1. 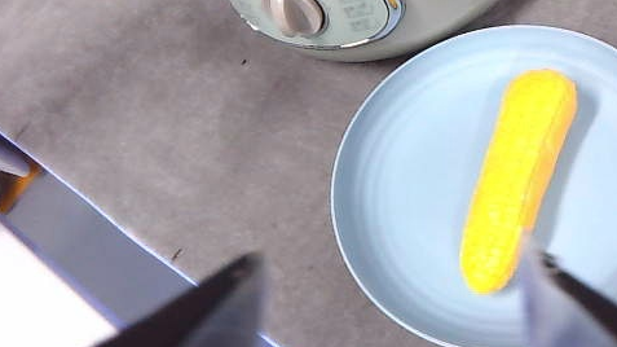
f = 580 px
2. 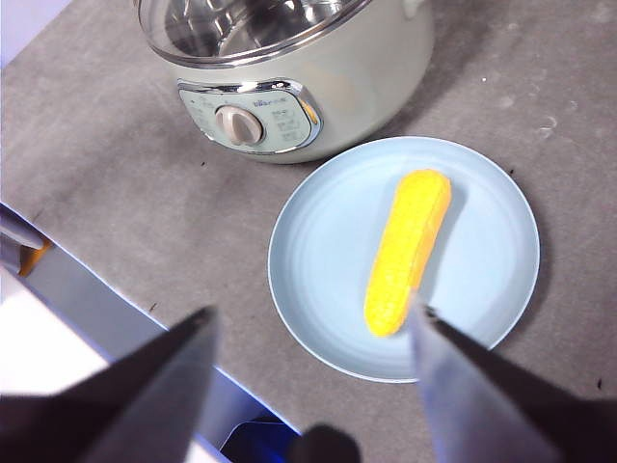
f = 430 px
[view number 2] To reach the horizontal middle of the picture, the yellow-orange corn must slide left.
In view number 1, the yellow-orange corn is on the right.
